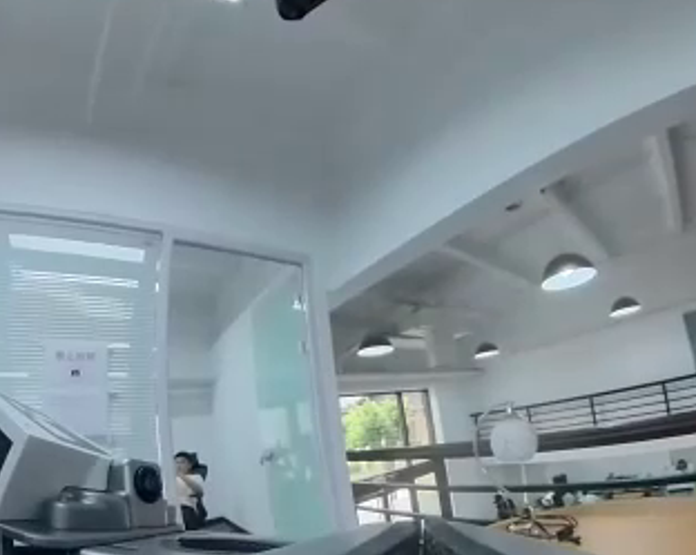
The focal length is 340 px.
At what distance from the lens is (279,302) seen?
2741mm

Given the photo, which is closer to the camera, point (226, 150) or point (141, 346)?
point (141, 346)

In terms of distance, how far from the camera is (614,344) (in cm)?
451.2

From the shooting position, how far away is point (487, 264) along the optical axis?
14.942ft

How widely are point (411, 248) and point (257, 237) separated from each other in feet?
3.454

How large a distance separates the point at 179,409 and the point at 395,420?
3333 millimetres

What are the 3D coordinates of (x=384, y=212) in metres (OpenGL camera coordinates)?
(0.233, 0.429, -2.252)

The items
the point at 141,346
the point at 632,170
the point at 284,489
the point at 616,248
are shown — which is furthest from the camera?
the point at 616,248

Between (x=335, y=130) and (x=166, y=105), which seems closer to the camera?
(x=166, y=105)

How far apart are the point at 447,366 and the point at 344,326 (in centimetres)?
206.9

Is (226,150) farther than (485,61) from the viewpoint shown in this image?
Yes

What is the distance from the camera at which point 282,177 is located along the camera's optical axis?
271.6 centimetres

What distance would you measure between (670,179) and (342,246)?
4.172 m

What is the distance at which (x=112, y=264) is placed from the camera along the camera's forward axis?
184.5 centimetres

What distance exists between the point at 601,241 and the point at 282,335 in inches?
200.90

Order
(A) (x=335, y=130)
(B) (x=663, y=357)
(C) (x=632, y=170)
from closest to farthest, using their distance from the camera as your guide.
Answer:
(A) (x=335, y=130), (C) (x=632, y=170), (B) (x=663, y=357)

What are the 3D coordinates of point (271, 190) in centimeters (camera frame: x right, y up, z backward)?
(-57.9, 65.5, -261.3)

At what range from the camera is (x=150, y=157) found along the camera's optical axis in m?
2.217

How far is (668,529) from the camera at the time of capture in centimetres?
43.4

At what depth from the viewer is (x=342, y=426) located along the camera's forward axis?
2.103m

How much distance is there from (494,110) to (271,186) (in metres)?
1.637

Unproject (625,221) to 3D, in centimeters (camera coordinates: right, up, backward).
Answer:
(407.7, 106.4, -411.3)

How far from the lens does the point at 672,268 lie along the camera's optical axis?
408.4 cm
